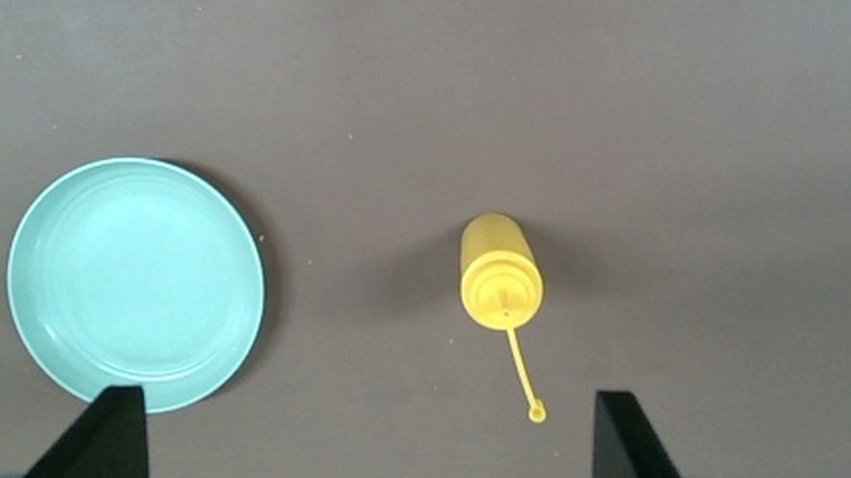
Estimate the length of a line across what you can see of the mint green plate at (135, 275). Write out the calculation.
True size ~ 19.6 cm
Opposite edges: (11, 259), (261, 307)
Size in pixels = sqrt((261 - 11)**2 + (307 - 259)**2) = 255 px
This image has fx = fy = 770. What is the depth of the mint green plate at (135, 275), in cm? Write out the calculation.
Distance = focal length * true size / size in pixels = 770 * 19.6 / 255 = 59.2 cm
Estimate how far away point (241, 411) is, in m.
0.608
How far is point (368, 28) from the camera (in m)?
0.578
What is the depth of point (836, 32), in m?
0.561
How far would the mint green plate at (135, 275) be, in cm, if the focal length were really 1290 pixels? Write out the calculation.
Distance = focal length * true size / size in pixels = 1290 * 19.6 / 255 = 99.2 cm
